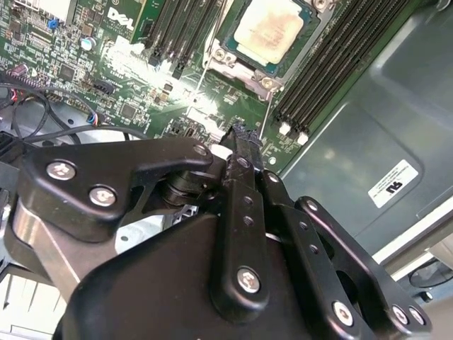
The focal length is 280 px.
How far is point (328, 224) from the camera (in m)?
0.11
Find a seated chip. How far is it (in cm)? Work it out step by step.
Pixel: (270, 27)
Endpoints: (244, 14), (293, 42)
Size in the image = √((293 - 244)² + (42 - 14)²) = 56 px
True size ≈ 4.3 cm
Distance = focal length × true size / size in the image = 280 × 4.3 / 56 = 21.5 cm
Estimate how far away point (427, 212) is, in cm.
13.9
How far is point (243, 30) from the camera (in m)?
0.21
